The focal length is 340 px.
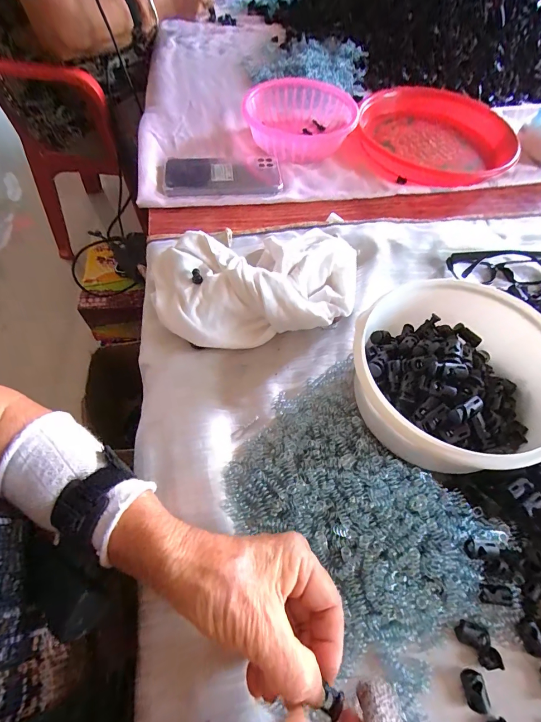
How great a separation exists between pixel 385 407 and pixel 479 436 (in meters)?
0.07

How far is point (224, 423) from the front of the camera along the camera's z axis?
0.32m

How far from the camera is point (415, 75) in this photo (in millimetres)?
674

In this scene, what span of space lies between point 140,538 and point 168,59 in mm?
1218

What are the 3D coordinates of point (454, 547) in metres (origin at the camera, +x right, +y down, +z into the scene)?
(0.131, 0.133, 0.246)

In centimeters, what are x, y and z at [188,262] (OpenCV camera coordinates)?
(-8.7, -10.5, 36.8)

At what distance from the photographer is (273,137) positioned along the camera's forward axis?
1.730 ft

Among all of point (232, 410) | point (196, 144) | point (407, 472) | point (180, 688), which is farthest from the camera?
point (196, 144)

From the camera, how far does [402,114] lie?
65.2 cm

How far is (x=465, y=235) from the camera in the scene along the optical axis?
0.46 m

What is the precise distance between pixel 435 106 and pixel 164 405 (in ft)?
2.46

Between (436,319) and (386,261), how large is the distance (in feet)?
0.40

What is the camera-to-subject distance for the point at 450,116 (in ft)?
2.17

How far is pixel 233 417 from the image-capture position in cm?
32.3

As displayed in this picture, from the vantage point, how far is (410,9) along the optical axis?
651 millimetres

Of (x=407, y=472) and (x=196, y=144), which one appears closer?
(x=407, y=472)

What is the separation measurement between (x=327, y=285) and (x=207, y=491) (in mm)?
228

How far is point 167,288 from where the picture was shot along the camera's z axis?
36.7cm

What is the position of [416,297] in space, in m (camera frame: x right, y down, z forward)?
(0.135, -0.059, 0.319)

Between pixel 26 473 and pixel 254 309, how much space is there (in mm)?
225

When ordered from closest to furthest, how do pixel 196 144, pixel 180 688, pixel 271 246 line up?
pixel 180 688 → pixel 271 246 → pixel 196 144

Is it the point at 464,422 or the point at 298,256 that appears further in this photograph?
the point at 298,256

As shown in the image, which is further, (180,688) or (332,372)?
(332,372)
